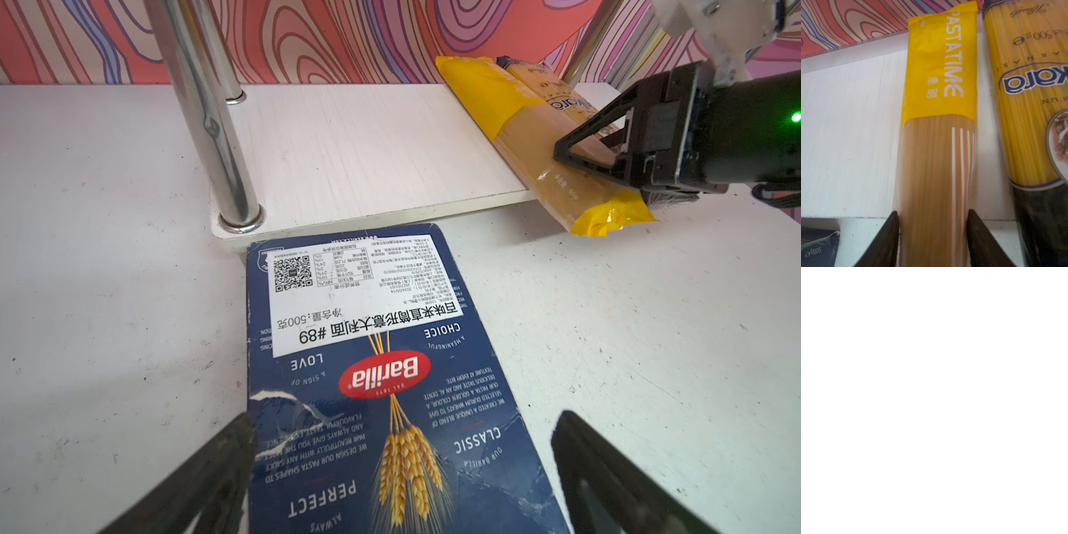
Prompt: how far is the hand from the dark blue bag located at x=1049, y=92 at the finger tips
Tell me briefly.
Response: Something like 12.1 centimetres.

